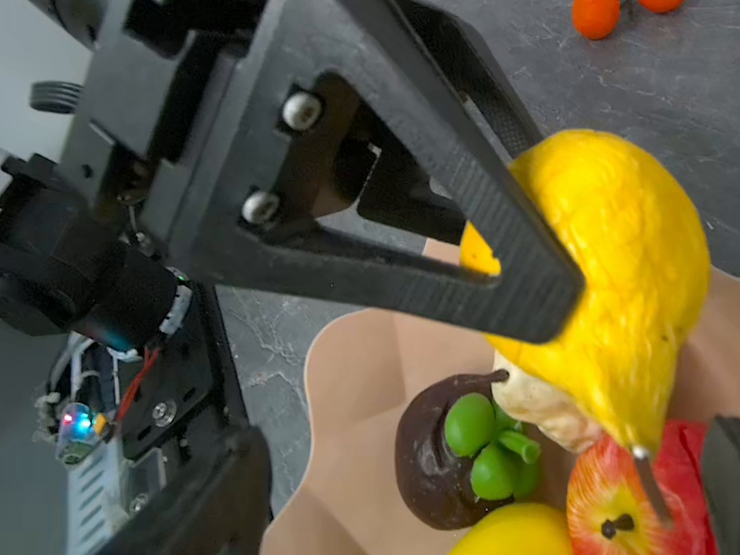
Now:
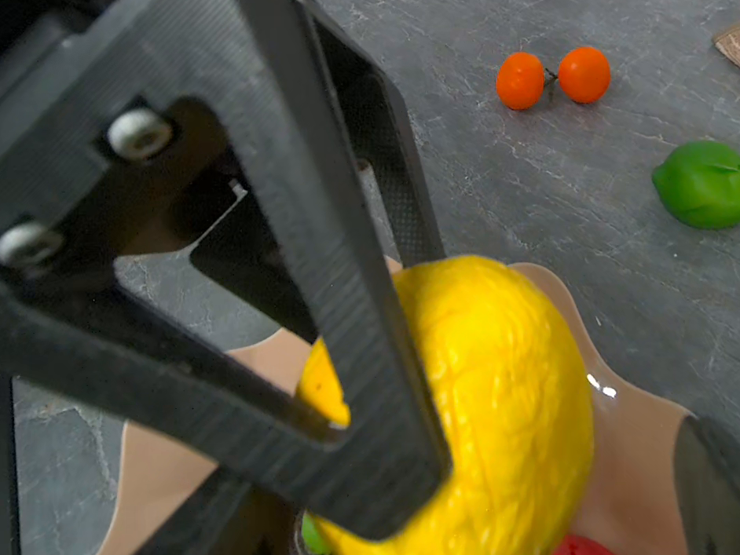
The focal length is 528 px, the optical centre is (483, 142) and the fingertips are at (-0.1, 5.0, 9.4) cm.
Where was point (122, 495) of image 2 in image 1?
[314, 435]
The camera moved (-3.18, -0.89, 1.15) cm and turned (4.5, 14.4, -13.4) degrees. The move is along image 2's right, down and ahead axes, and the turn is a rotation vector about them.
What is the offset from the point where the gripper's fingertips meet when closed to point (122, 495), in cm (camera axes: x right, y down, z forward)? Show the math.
In image 1: (314, 435)
Lens distortion: small, but non-square pixels can throw off triangulation
Depth ~ 20.6 cm
Right of the camera ~ -14.1 cm
Down from the camera ~ 12.9 cm
From the fingertips = (right, down, depth) - fingertips = (-14.1, 12.9, 20.6) - (-0.1, 5.0, 9.4) = (-14.0, 7.9, 11.2) cm
Is that point where the fingertips would close? no
